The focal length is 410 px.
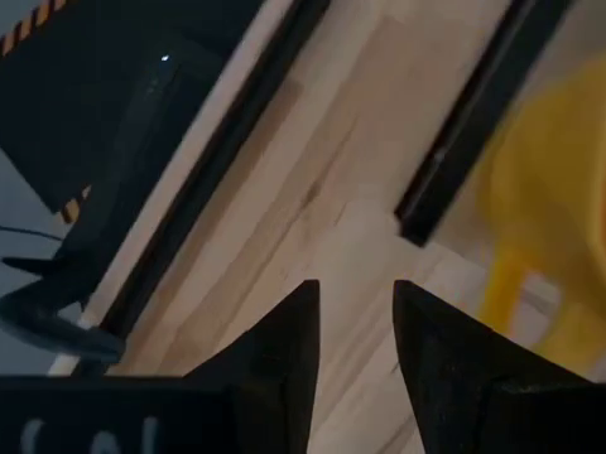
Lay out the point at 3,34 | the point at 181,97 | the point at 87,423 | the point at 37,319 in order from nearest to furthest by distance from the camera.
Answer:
the point at 87,423 → the point at 37,319 → the point at 181,97 → the point at 3,34

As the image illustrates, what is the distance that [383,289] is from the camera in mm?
323

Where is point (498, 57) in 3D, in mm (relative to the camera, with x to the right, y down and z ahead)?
(64, -56, 131)

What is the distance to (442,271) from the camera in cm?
31.7

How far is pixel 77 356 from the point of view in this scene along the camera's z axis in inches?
12.82

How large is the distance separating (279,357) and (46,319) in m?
0.330

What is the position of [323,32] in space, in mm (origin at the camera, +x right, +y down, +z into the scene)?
(16, -144, 302)

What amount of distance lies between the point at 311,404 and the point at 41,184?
4.519 ft

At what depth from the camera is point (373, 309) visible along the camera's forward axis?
326 millimetres

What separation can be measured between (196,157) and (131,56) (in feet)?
3.211

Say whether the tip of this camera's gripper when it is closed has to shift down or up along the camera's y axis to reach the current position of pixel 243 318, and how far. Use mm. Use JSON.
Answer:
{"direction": "down", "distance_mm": 55}

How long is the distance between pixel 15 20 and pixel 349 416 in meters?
1.398

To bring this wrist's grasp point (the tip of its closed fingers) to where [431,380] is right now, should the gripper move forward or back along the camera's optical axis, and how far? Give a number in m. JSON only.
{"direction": "back", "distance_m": 0.031}

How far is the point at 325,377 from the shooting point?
0.338 m

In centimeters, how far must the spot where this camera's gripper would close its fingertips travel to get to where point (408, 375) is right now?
2.4

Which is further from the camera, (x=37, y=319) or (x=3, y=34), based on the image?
(x=3, y=34)

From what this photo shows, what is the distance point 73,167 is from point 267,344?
130.8 cm

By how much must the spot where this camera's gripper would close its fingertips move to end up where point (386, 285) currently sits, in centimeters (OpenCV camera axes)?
(5.1, 2.7, 21.4)

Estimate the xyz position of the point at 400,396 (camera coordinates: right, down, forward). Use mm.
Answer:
(82, 142, 334)

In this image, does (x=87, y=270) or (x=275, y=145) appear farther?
(x=87, y=270)

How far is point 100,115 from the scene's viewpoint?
1.151 meters

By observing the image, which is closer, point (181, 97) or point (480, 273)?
point (480, 273)

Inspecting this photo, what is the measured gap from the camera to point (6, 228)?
1.298 m

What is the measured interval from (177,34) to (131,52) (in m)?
0.540

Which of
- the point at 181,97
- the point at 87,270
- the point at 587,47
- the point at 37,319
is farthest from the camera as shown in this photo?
the point at 181,97

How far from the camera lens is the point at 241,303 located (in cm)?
33.5

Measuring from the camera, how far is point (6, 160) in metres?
1.266
